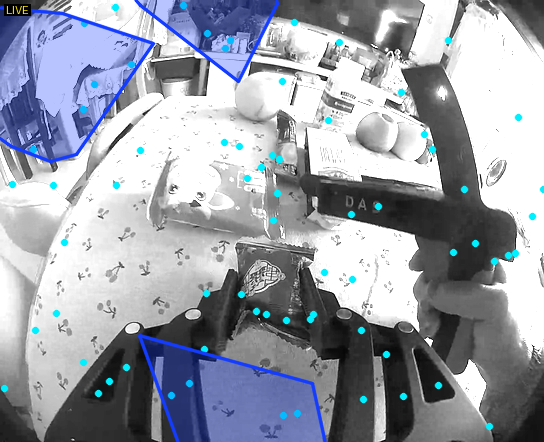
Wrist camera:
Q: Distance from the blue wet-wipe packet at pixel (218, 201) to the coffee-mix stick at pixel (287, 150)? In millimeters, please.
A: 122 mm
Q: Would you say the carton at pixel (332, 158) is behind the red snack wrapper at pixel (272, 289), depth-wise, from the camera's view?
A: yes
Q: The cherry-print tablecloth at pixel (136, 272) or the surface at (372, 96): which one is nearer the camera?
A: the cherry-print tablecloth at pixel (136, 272)
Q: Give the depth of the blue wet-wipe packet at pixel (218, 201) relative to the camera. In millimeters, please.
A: 152 mm
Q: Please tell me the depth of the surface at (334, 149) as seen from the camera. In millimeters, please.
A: 214 mm
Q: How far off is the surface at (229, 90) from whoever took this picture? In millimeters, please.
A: 1091 mm
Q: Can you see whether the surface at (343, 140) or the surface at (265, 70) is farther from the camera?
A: the surface at (265, 70)
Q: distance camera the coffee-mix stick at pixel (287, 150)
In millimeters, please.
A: 233 mm
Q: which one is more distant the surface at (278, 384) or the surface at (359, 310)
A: the surface at (359, 310)
